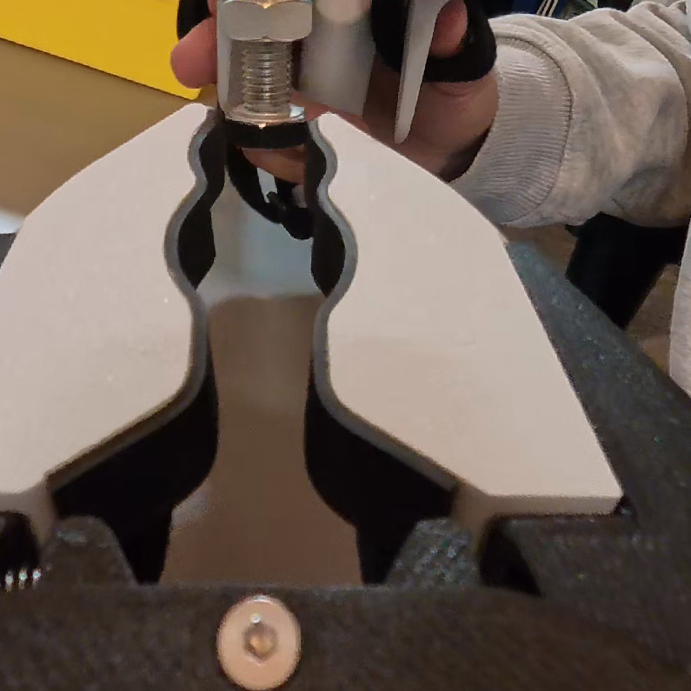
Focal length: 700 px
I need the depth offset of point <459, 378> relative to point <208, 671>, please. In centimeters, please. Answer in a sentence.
The distance from the camera to point <459, 378> exceeds that to point <208, 671> by 2.4 cm.
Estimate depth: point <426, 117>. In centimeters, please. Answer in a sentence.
Point <426, 117> appears at a camera distance of 24.4 cm.
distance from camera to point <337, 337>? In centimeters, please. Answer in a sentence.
The camera sees point <337, 337> at a depth of 8.2 cm.
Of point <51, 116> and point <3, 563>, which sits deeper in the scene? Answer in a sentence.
Of point <51, 116> and point <3, 563>, the one with the larger depth is point <51, 116>.
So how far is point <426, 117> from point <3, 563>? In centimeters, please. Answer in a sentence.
Going straight from point <426, 117> to point <3, 563> covers 21.5 cm.
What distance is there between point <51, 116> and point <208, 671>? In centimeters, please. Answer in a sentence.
The distance of point <51, 116> from point <208, 671> is about 30.1 cm.
